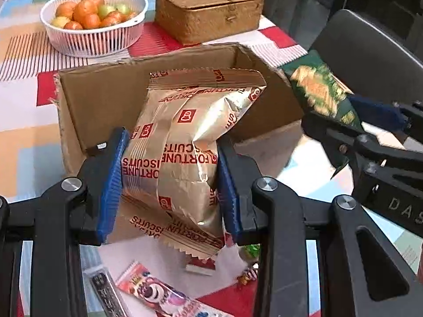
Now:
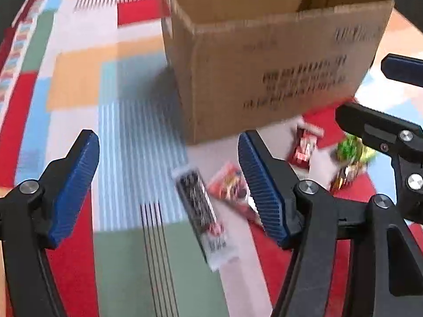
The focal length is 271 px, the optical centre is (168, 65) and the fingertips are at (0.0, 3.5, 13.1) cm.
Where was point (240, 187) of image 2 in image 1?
[146, 285]
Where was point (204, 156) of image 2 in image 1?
[115, 255]
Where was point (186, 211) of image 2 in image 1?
[100, 304]
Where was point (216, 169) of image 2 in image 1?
[125, 268]
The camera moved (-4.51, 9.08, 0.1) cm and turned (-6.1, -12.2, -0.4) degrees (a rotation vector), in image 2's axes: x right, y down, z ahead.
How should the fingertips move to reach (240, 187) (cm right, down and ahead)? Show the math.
Same point in image 1: (146, 285)
Lens distortion: too large to triangulate
Depth by eye: about 23.3 cm
Right of the camera: about 6.8 cm
Down from the camera: about 11.5 cm
From the fingertips = (right, down, depth) - fingertips = (6.8, 11.5, 23.3) - (0.0, 3.5, 13.1) = (6.8, 8.0, 10.2) cm
Would the fingertips close on that exact spot? no
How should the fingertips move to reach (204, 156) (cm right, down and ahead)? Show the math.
Same point in image 1: (115, 255)
Lens distortion: too large to triangulate
Depth by eye: about 27.5 cm
Right of the camera: about 3.8 cm
Down from the camera: about 9.7 cm
From the fingertips = (right, down, depth) - fingertips = (3.8, 9.7, 27.5) - (0.0, 3.5, 13.1) = (3.8, 6.2, 14.4) cm
Would the fingertips close on that exact spot? no
